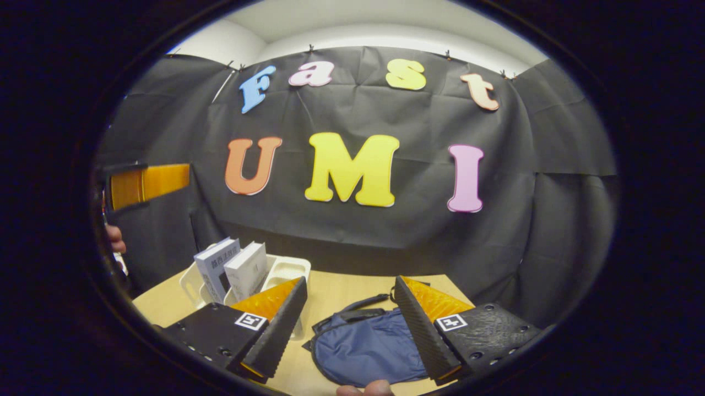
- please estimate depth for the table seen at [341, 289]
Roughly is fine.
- 68 centimetres
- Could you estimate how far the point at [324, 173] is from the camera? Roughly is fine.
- 70 centimetres
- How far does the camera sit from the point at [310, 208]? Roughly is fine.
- 73 centimetres
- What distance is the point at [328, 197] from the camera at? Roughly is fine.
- 71 centimetres
